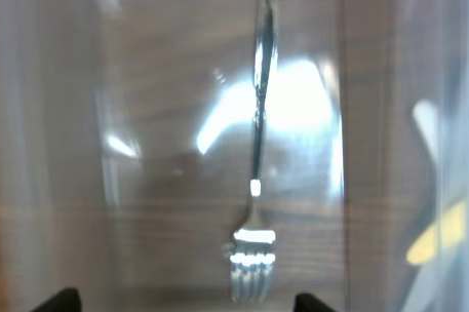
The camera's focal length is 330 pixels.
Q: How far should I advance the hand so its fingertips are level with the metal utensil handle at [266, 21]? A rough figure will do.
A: about 17 centimetres
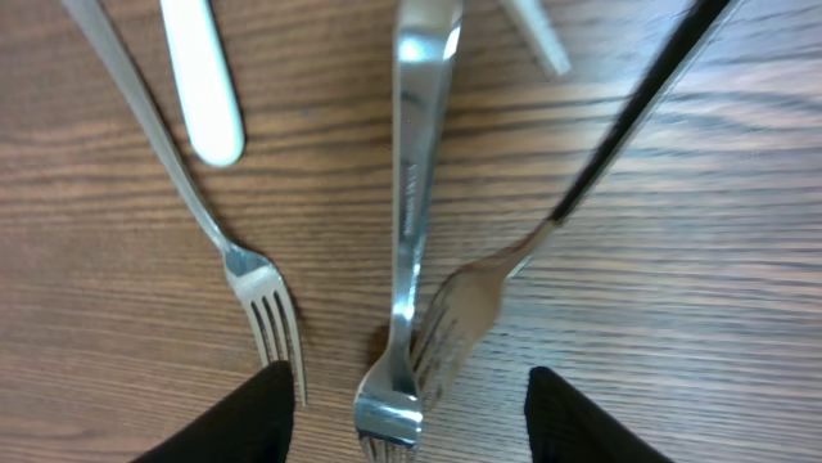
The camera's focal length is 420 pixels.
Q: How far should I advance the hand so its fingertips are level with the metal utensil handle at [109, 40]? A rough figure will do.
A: about 10 centimetres
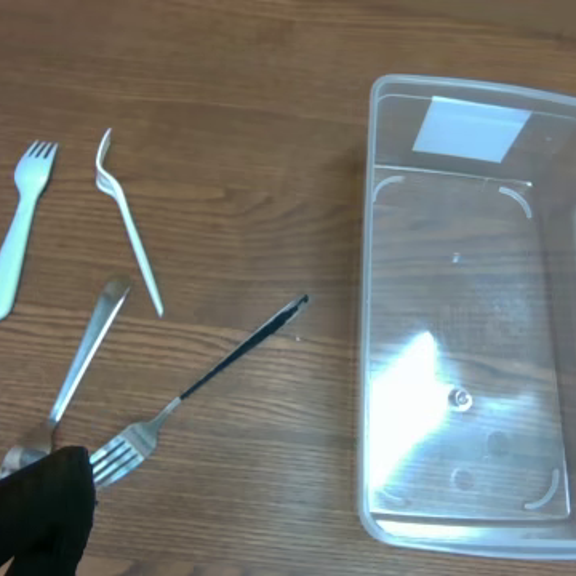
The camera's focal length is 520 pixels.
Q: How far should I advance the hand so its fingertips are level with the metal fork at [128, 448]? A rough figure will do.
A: about 20 centimetres
